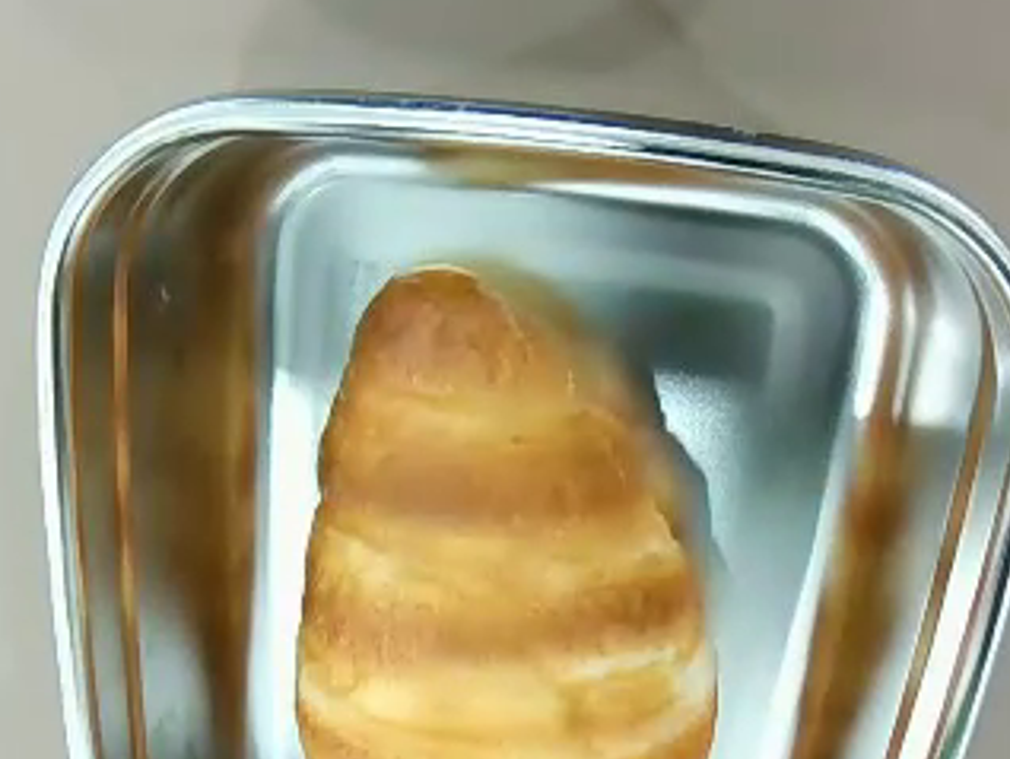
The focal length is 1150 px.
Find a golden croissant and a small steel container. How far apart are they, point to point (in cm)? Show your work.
Golden croissant: pixel (506, 633), depth ≈ 16.3 cm
Small steel container: pixel (100, 312), depth ≈ 14.8 cm
Difference in the image plane ≈ 7.1 cm
Depth difference = 16.3 − 14.8 = 1.5 cm
Straight-line distance = √(difference in the image plane² + depth difference²) = √(7.1² + 1.5²) = 7.3 cm
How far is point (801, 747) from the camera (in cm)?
19.7
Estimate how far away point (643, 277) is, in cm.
17.6
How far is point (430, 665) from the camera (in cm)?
16.4
